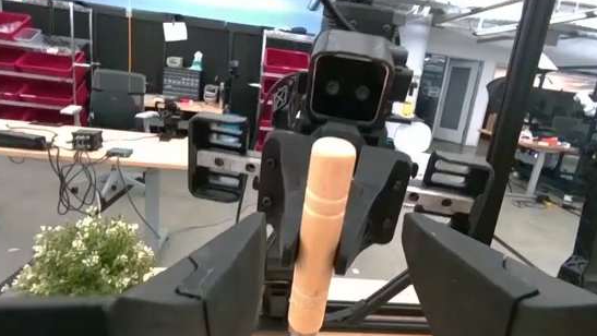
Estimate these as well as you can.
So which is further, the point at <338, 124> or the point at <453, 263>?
The point at <338, 124>.
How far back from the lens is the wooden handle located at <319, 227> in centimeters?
Around 14 cm.
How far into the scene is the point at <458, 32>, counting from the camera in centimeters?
Around 517 cm.
